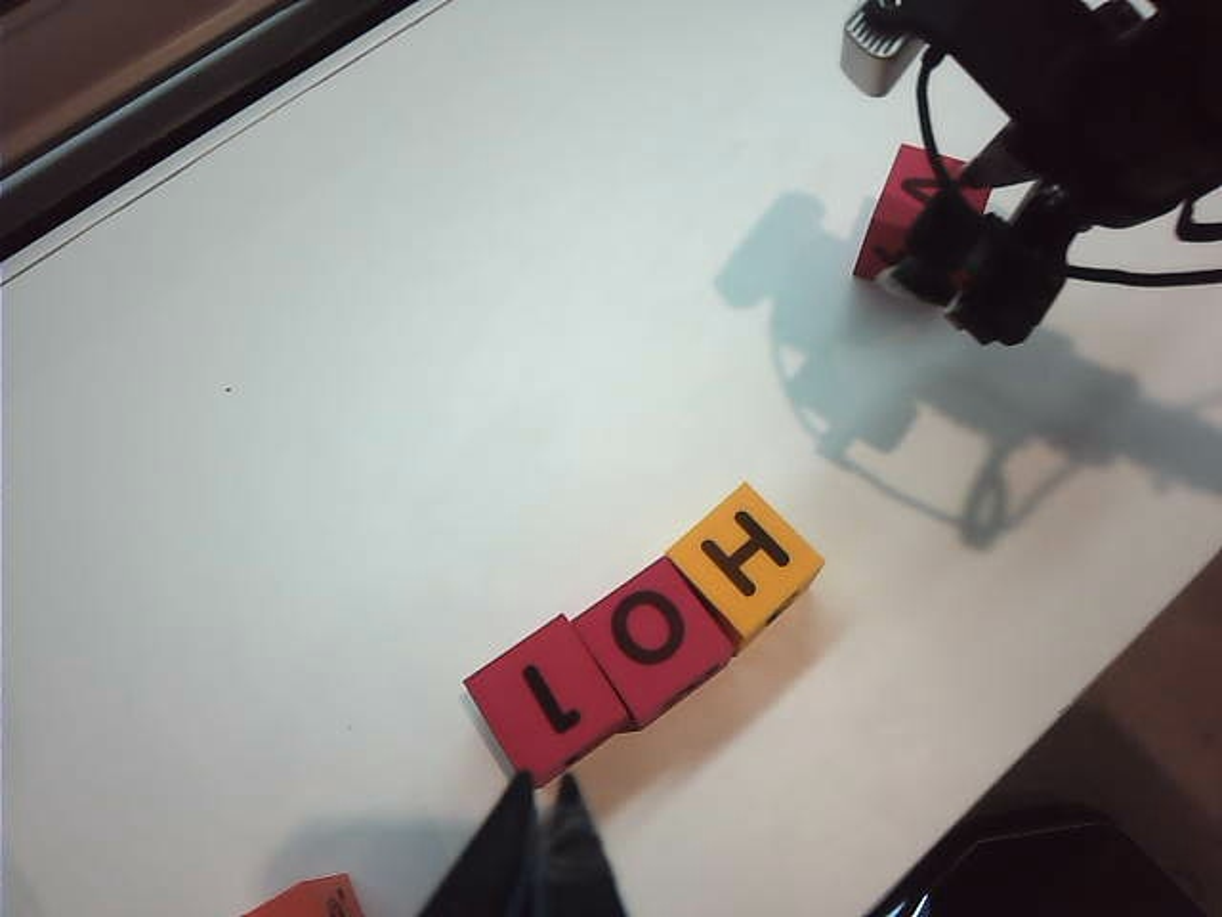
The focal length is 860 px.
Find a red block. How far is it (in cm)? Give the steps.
Location: (652, 635)
Opposite edges: (617, 591), (688, 690)
Size in pixels = √((688 - 617)² + (690 - 591)²) = 122 px
Physical size ≈ 5.2 cm
Depth = focal length · physical size / size in pixels = 860 · 5.2 / 122 = 36.7 cm
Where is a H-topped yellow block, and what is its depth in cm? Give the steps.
Location: (739, 554)
Opposite edges: (705, 516), (785, 606)
Size in pixels = √((785 - 705)² + (606 - 516)²) = 120 px
Physical size ≈ 5.3 cm
Depth = focal length · physical size / size in pixels = 860 · 5.3 / 120 = 38.0 cm
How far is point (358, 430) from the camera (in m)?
0.478
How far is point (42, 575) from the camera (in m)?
0.456
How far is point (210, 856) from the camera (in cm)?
40.1
